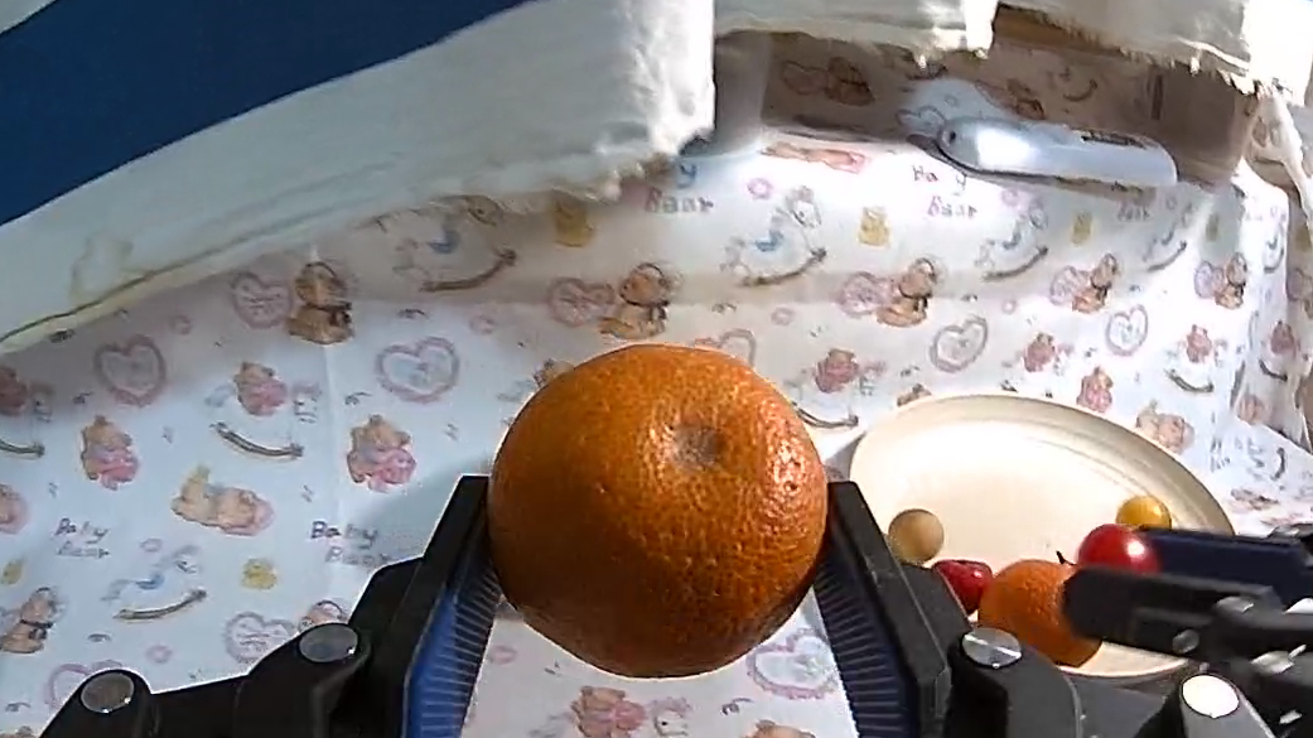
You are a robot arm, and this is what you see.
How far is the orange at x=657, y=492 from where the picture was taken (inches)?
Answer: 4
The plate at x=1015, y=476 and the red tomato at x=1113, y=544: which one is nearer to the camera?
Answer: red tomato
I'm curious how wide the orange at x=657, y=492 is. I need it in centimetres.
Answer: 5
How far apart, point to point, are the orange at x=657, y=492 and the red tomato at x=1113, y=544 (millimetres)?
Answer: 147
